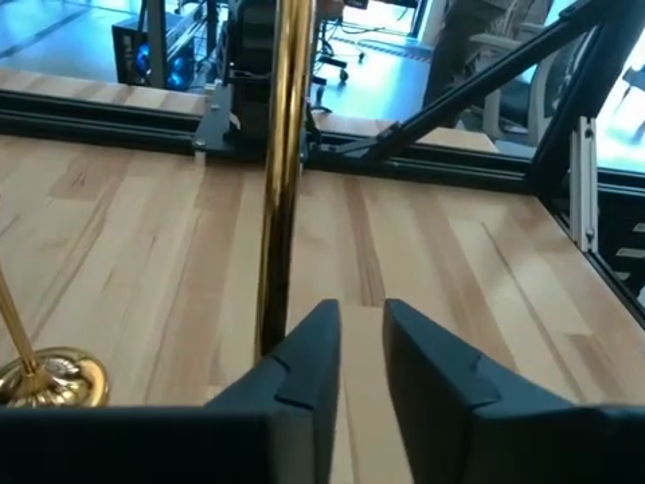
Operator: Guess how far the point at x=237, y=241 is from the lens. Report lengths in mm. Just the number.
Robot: 413
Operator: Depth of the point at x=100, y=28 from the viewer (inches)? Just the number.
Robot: 145.1
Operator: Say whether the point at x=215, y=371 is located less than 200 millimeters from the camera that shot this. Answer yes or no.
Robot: No.
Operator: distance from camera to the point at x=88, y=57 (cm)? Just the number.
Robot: 309.8
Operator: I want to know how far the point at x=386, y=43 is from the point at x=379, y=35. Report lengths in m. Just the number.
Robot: 0.090
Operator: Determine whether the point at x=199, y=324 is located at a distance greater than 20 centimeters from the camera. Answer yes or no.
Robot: Yes.
